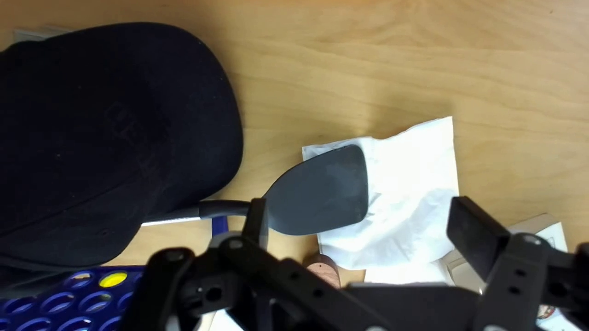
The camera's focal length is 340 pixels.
**Give me the depth of pixel (x=563, y=311). Use inches.**
4.6 inches

**Depth of pixel (x=106, y=101) from the viewer (inches)?**
9.8 inches

**What distance separates pixel (x=219, y=73) from the camera (inches)?**
11.9 inches

